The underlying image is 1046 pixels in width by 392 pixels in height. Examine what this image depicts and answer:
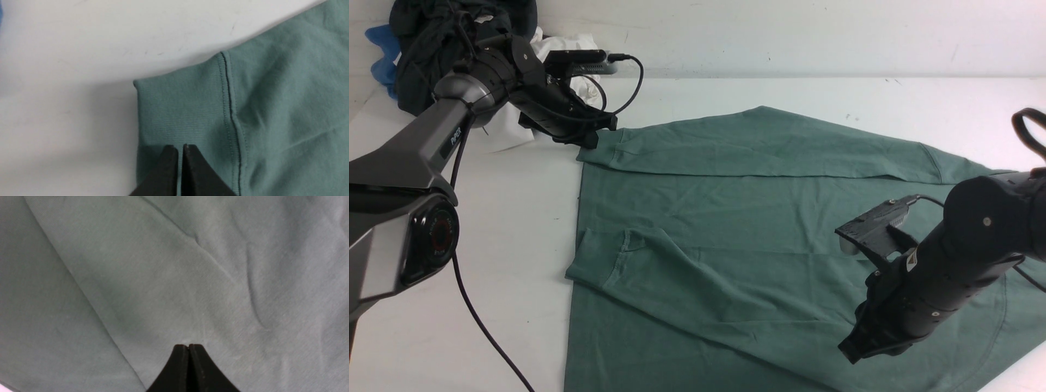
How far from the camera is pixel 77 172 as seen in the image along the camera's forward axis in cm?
15.3

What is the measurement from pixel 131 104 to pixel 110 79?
0.070ft

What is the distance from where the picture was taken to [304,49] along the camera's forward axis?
0.585 feet

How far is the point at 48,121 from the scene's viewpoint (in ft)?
0.50

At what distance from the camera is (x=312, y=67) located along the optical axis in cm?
18.0

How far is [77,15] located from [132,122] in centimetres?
8.0

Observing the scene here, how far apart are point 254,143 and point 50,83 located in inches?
5.25

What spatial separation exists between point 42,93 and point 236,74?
125mm

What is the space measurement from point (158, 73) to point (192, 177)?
0.10m

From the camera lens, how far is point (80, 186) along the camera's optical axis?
0.501ft

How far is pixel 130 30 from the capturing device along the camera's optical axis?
170mm

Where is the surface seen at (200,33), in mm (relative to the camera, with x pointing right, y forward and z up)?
(18, 177, 49)

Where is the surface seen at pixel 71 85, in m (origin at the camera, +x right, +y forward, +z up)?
(-0.067, 0.158, 0.010)

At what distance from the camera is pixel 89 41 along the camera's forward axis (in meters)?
0.16

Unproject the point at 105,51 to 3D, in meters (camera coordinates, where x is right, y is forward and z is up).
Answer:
(-0.047, 0.165, 0.033)

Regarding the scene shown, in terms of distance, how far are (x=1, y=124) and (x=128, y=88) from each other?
7.9cm

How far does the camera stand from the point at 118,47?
16.7 cm

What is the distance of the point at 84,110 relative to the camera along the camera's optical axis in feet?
0.52
